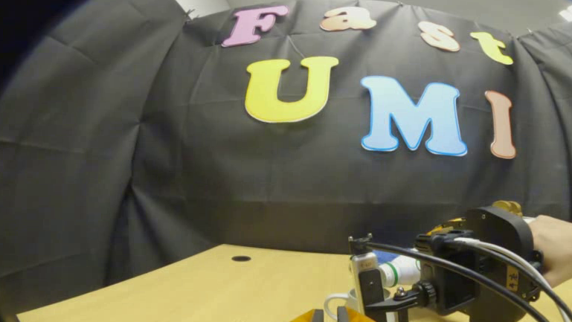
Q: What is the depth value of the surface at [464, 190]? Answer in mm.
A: 629
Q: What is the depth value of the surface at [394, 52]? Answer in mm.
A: 812
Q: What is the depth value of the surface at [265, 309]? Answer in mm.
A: 334
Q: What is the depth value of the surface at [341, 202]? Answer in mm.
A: 716
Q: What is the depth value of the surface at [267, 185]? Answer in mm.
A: 777
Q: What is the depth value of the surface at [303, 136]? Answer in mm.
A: 788
